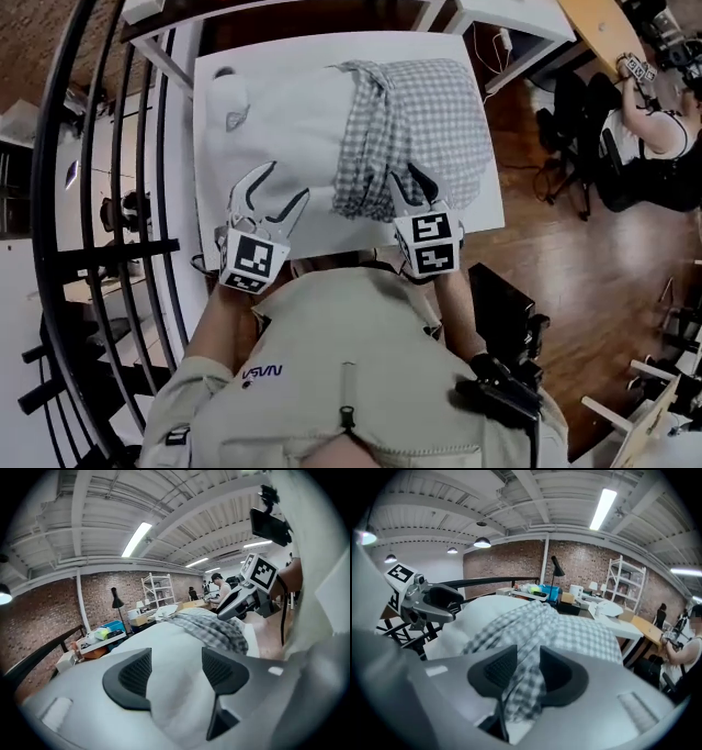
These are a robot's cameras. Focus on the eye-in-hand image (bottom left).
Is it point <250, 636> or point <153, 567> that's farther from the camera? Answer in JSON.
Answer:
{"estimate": "point <153, 567>"}
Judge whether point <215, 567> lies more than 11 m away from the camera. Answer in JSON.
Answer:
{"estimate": false}
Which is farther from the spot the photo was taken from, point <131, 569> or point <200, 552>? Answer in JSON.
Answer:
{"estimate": "point <200, 552>"}
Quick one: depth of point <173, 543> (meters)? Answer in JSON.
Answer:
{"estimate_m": 2.65}
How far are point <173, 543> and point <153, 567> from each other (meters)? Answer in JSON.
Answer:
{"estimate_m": 1.35}
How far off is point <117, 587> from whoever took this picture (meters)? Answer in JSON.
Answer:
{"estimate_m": 2.35}
